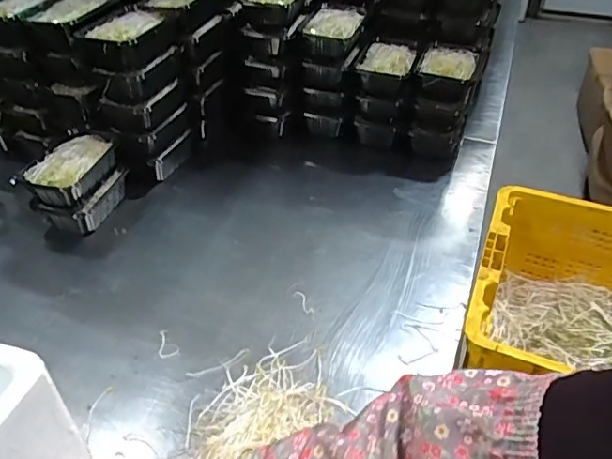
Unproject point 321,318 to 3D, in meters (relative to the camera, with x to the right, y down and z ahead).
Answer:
(0.024, 0.139, 0.844)

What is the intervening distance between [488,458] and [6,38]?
1055mm

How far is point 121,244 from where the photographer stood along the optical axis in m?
0.978

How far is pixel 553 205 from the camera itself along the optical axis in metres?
0.983

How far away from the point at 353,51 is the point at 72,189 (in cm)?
63.8

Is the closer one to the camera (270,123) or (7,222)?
(7,222)

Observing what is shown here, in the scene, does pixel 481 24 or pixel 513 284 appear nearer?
pixel 513 284

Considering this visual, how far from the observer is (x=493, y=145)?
1260mm

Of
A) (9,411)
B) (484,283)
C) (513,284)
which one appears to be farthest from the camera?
(513,284)

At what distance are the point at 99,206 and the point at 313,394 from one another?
0.537m

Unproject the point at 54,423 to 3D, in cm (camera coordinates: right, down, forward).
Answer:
(-25.5, 19.7, 55.0)

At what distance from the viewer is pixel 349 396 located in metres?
0.734

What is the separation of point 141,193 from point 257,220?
0.815 ft

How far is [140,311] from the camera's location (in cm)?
84.8

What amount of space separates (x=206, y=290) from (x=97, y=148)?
338 millimetres

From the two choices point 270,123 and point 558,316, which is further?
point 270,123

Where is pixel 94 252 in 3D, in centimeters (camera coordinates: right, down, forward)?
(-37.3, 4.1, 94.8)

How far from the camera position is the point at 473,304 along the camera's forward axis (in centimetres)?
77.8

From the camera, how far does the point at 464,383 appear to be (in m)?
0.373

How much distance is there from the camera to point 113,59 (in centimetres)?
89.9

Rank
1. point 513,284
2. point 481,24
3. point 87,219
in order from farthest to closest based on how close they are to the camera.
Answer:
point 481,24
point 513,284
point 87,219

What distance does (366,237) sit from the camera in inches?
38.87

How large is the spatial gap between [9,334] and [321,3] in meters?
0.879
